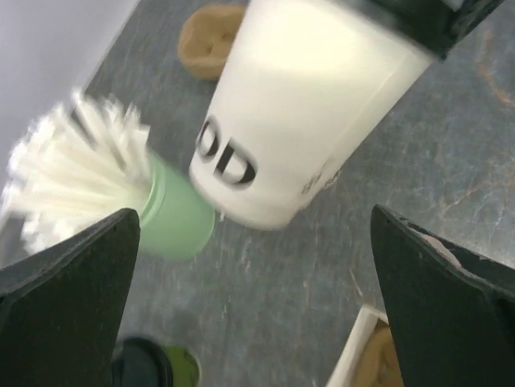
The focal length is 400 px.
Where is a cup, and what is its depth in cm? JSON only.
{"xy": [340, 38], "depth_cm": 13.7}
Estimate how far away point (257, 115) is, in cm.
16.0
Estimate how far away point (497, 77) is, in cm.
49.8
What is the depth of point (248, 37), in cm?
15.8
